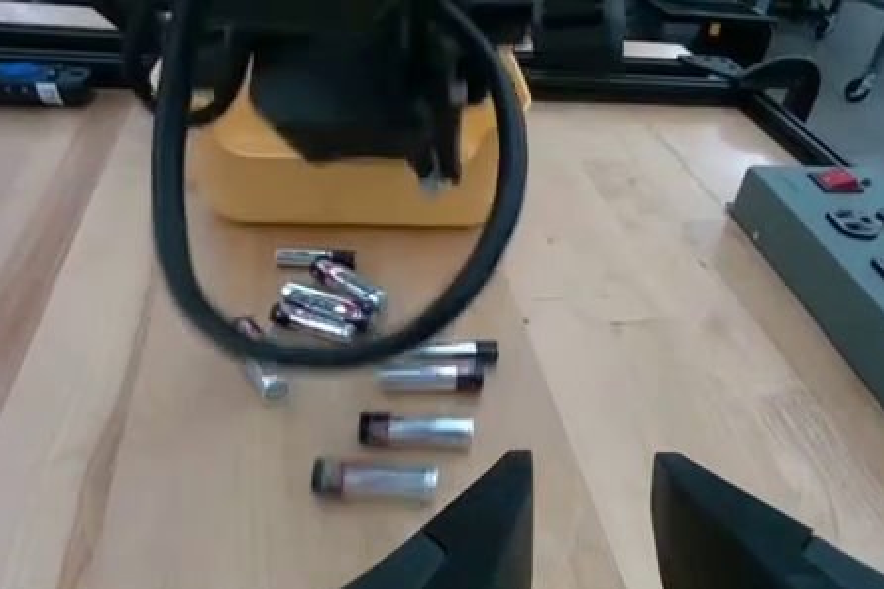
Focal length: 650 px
> In the gripper's own coordinates, how far up or down is the yellow plastic tray at 260,187 from its approach axis?
(a) up by 2.2cm
(b) down by 2.2cm
a
> is the gripper right of the battery at 387,429
(a) No
(b) Yes
b
> In gripper-forward terms, how far away is the yellow plastic tray at 260,187 from the tips?
(a) 47.6cm
(b) 14.9cm
(c) 8.3cm
(d) 26.6cm
d
